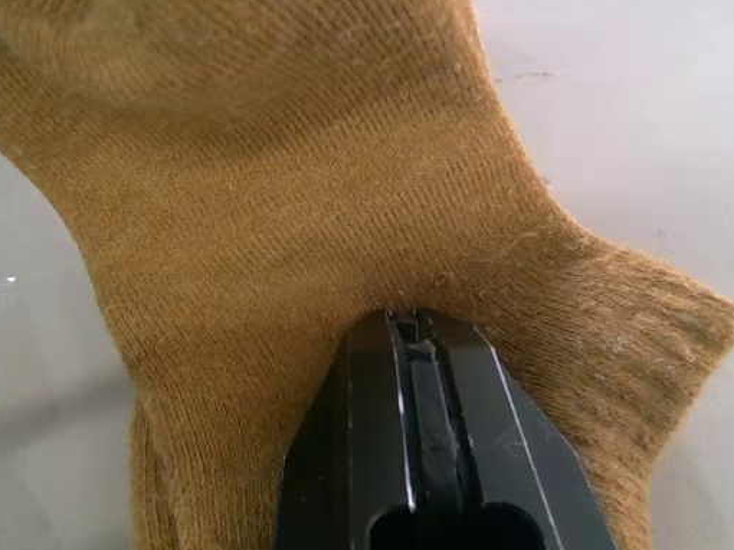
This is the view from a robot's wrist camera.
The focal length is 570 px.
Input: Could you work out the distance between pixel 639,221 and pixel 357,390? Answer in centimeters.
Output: 8.9 cm
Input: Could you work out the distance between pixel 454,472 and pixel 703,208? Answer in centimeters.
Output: 10.4 cm
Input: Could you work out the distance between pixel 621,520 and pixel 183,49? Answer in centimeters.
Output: 8.3 cm
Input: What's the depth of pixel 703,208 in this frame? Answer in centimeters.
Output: 13.2 cm
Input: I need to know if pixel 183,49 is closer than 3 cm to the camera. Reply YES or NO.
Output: NO
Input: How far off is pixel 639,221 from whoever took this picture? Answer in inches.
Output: 5.0 in
